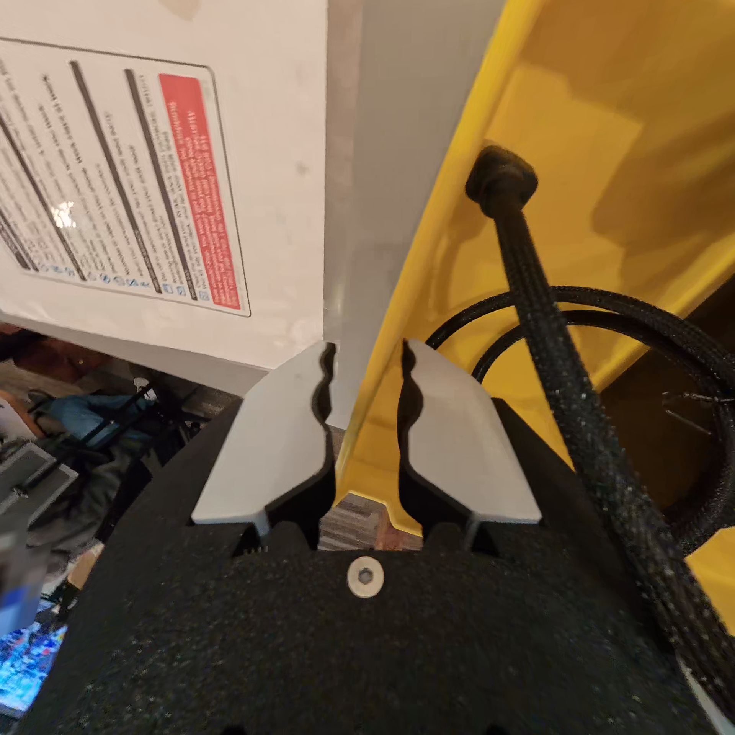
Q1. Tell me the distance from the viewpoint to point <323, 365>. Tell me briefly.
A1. The picture puts point <323, 365> at a depth of 113 millimeters.

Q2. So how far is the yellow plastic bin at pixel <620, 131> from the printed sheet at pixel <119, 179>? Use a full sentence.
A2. The actual distance between the yellow plastic bin at pixel <620, 131> and the printed sheet at pixel <119, 179> is close to 245 millimeters.

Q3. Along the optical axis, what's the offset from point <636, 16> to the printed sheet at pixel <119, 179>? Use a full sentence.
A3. In this image, the printed sheet at pixel <119, 179> is behind point <636, 16> by roughly 68 millimeters.

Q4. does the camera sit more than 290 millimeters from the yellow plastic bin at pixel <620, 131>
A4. no

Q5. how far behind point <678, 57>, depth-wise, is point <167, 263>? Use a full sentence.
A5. The additional distance from the camera to point <167, 263>, beyond point <678, 57>, is 93 millimeters.

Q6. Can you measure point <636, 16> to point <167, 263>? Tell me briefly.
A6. The straight-line distance between point <636, 16> and point <167, 263> is 248 millimeters.

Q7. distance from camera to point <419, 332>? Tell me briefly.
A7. The distance from the camera to point <419, 332> is 194 millimeters.

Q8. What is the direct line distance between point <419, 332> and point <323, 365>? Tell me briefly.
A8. The straight-line distance between point <419, 332> and point <323, 365> is 97 millimeters.

